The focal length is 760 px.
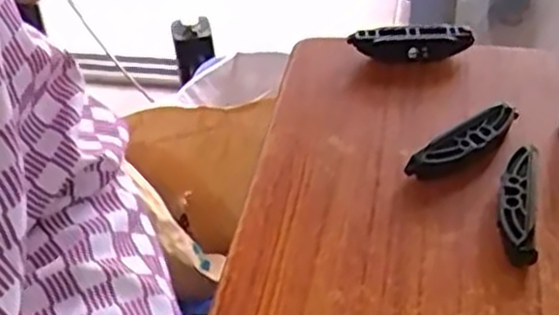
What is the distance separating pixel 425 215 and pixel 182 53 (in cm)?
85.4

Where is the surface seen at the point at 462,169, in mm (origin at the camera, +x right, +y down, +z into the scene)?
(103, 7, 422)

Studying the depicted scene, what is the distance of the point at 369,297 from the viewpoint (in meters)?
0.37

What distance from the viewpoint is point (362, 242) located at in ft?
1.31

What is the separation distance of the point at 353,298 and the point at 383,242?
0.04 metres

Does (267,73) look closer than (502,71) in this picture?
No

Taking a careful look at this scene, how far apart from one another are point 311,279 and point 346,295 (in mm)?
19

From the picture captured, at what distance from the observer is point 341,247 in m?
0.40

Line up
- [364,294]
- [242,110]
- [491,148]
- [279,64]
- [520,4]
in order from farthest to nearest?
[520,4] → [279,64] → [242,110] → [491,148] → [364,294]

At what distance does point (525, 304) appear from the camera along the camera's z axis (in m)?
0.36

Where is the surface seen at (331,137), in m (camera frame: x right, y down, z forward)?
(0.031, -0.012, 0.453)

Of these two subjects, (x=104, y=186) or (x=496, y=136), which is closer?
(x=104, y=186)

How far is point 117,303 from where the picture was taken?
0.921 ft

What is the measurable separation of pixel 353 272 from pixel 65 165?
159 mm

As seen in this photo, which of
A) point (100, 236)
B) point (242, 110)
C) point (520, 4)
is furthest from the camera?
point (520, 4)

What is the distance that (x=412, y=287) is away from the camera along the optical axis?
375 millimetres

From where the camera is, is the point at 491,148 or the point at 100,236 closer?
the point at 100,236

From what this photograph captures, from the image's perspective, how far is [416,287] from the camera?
374 mm

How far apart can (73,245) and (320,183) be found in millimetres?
173

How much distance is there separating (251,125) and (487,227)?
16.42 inches

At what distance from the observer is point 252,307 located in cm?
37.5

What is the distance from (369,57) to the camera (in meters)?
0.50

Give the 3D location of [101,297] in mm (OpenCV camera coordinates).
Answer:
(-64, 50, 281)
